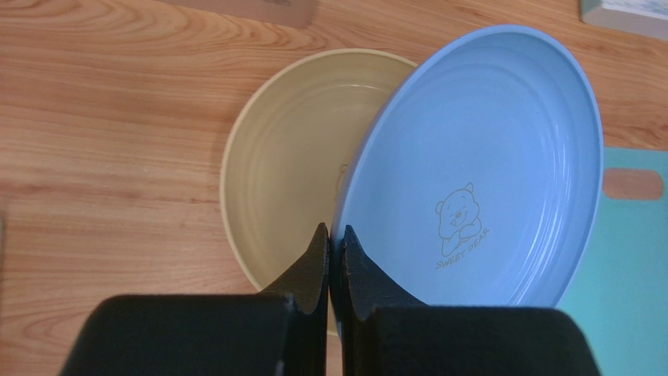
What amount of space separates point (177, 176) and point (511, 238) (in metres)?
0.215

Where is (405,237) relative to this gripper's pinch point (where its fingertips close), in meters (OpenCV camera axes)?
(0.034, 0.004, 0.018)

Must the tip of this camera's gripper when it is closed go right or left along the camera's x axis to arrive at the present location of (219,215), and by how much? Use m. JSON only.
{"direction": "left", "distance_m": 0.081}

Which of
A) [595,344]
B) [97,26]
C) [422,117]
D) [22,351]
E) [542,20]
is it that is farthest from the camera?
[542,20]

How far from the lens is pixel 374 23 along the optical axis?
10.85 inches

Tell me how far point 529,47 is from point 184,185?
21.6cm

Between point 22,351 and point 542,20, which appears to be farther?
point 542,20

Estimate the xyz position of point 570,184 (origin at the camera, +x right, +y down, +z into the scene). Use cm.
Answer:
(13.8, -0.4, 20.0)

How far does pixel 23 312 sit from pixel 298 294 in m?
0.222

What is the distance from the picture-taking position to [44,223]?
206 millimetres

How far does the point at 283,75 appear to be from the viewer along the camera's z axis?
230mm

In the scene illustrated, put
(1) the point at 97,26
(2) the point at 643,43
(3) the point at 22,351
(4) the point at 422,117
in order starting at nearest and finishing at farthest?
(4) the point at 422,117
(3) the point at 22,351
(1) the point at 97,26
(2) the point at 643,43

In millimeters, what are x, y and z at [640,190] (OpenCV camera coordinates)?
(300, 0, 332)

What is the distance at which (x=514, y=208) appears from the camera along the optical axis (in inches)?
7.60

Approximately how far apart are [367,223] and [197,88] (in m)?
0.164

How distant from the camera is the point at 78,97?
21.6 centimetres

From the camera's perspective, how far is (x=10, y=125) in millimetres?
206

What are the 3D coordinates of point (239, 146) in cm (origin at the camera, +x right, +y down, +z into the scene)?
(-6.6, -3.0, 22.6)

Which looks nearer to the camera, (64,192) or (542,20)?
(64,192)

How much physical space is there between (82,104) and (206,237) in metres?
0.117

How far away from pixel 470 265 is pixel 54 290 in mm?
248

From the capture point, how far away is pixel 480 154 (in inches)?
6.85

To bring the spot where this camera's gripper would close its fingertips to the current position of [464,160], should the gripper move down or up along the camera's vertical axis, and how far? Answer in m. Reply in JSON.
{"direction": "up", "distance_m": 0.034}

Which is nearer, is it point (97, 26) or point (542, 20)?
point (97, 26)

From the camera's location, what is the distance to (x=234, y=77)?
9.57 inches

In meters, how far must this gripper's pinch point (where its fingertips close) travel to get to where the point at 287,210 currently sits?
0.101

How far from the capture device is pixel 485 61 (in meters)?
0.153
